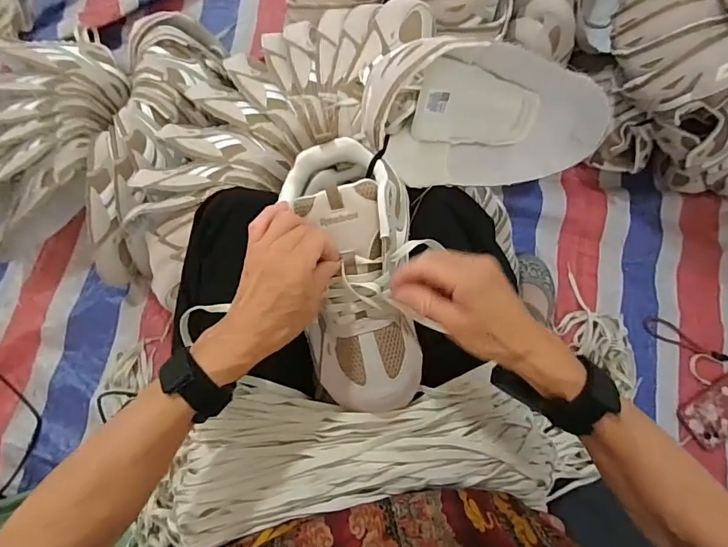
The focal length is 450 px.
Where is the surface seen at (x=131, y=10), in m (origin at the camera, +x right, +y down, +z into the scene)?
(-0.456, -0.515, 0.885)

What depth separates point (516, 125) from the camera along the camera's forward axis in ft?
1.652

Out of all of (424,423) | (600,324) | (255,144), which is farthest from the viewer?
(600,324)

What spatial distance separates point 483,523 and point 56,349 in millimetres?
734

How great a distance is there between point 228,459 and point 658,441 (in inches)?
13.27

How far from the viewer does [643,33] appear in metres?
0.657

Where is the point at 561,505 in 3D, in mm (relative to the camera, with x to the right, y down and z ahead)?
(296, 347, 676)

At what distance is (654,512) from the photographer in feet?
1.018

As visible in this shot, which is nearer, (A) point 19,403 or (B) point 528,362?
(B) point 528,362

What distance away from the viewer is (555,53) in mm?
746

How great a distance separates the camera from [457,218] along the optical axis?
0.479 meters

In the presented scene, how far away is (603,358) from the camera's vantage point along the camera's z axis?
753 millimetres

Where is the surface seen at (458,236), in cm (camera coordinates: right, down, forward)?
(10.0, -3.9, 47.6)

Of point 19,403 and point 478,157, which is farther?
point 19,403

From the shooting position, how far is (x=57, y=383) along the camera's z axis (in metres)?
0.744

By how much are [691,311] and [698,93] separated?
0.390 metres

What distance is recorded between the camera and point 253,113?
0.612 meters

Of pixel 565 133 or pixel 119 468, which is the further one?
pixel 565 133

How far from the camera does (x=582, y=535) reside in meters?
0.653

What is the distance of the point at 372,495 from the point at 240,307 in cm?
19.9

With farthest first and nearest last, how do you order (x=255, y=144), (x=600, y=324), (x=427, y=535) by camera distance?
(x=600, y=324) → (x=255, y=144) → (x=427, y=535)

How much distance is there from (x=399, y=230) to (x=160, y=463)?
262 millimetres

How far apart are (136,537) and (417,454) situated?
487mm
